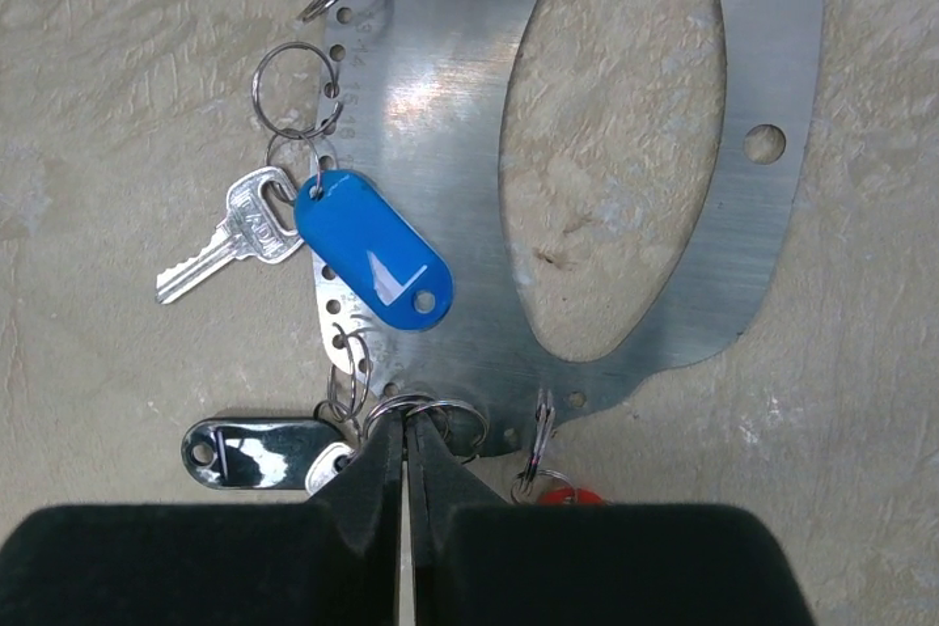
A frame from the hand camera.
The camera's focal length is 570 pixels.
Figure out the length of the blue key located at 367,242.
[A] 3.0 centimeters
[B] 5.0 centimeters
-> B
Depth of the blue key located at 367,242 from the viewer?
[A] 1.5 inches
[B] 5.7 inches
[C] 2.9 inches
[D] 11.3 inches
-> B
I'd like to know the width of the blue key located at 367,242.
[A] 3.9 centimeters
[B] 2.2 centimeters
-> B
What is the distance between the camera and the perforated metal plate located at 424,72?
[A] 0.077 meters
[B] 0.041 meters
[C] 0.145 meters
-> C
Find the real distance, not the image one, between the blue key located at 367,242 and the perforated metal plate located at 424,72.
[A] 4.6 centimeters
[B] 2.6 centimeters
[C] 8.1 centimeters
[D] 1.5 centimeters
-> A
